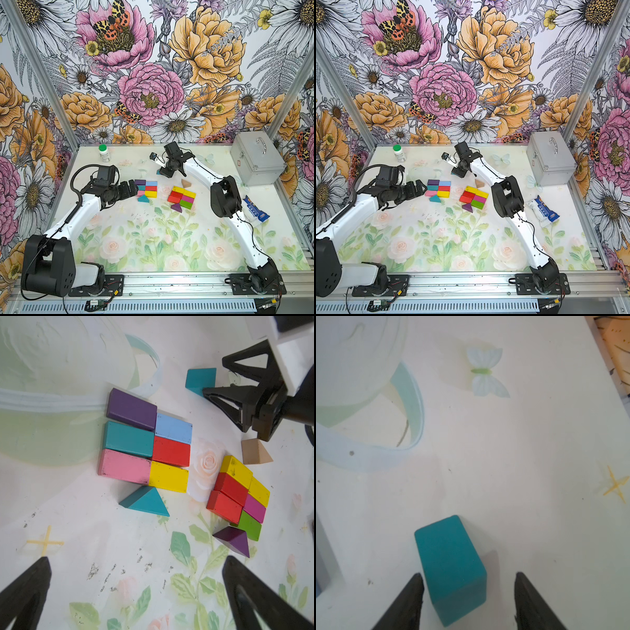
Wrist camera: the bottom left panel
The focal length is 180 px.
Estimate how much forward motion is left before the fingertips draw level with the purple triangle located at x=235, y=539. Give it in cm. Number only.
12.4
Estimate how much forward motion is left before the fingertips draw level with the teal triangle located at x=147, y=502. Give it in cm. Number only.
9.7
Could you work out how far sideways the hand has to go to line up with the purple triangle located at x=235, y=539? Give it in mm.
141 right
